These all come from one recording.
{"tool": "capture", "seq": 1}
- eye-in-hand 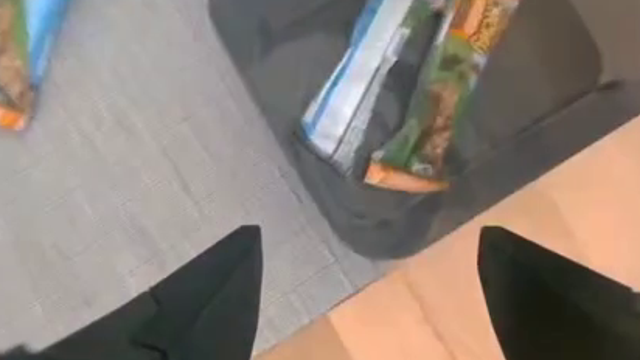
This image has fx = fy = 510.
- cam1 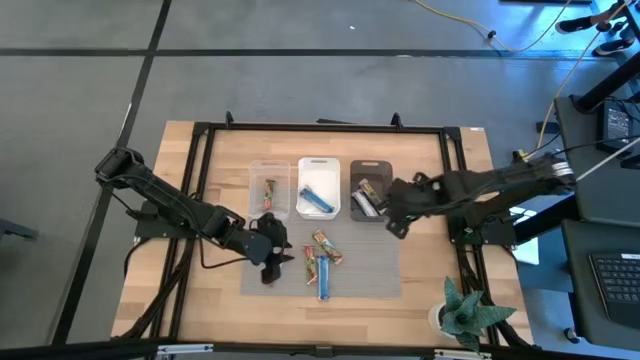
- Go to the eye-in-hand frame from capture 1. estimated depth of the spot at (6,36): 25.6 centimeters
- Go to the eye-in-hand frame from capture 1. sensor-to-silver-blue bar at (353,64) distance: 25.7 centimeters
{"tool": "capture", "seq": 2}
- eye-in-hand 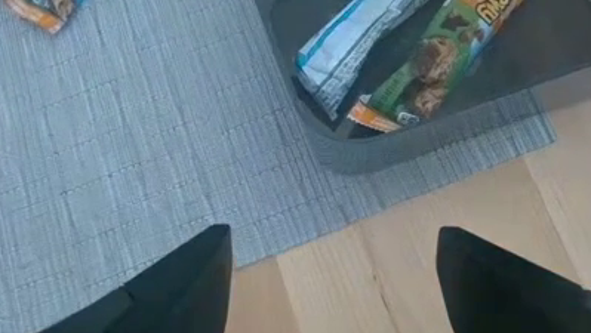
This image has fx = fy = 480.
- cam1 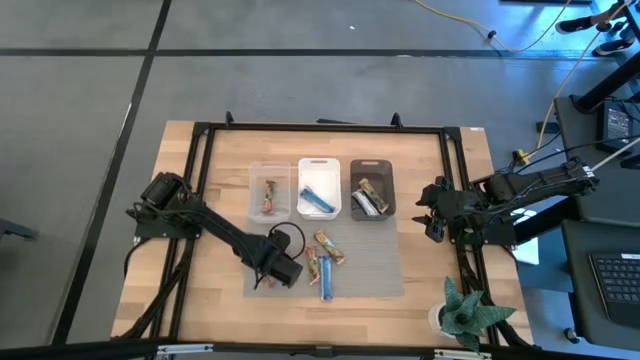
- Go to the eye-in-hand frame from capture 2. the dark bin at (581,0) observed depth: 27.5 centimeters
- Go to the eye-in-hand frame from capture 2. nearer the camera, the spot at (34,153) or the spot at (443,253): the spot at (443,253)
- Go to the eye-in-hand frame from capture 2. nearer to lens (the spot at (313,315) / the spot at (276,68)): the spot at (313,315)
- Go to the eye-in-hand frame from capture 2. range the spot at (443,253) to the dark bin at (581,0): 24.5 centimeters
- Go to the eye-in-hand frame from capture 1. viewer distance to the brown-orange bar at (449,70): 26.1 centimeters
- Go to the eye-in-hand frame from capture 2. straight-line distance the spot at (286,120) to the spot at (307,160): 2.6 centimeters
